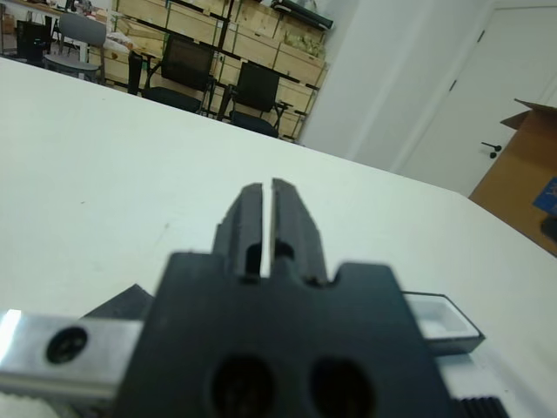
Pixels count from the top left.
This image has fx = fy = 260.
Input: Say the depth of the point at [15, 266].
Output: Roughly 0.158 metres.
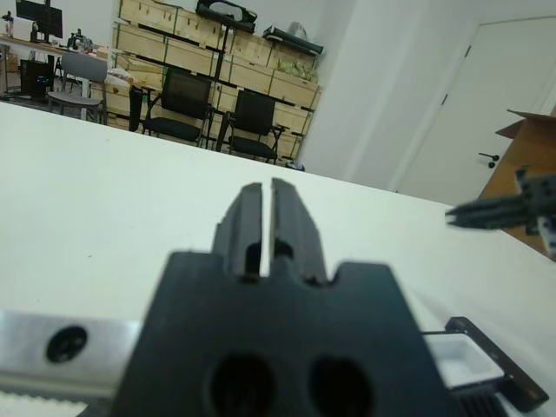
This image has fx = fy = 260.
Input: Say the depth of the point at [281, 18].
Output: Roughly 3.412 metres.
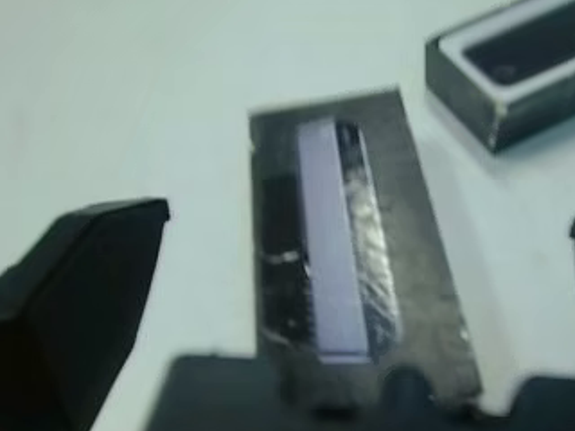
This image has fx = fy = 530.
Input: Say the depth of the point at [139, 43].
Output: Roughly 0.283 metres.
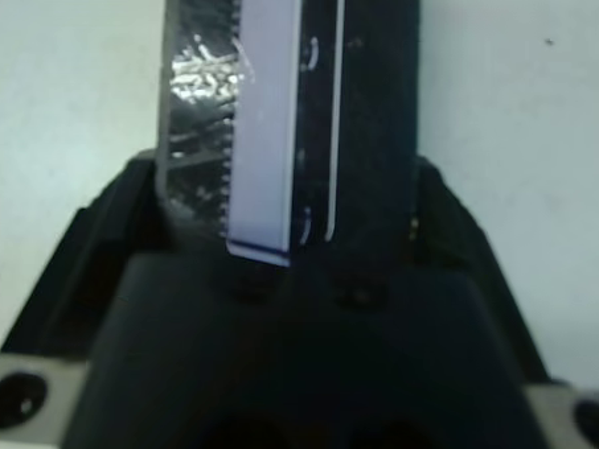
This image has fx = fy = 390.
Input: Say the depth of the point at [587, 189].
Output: Roughly 0.117 metres.
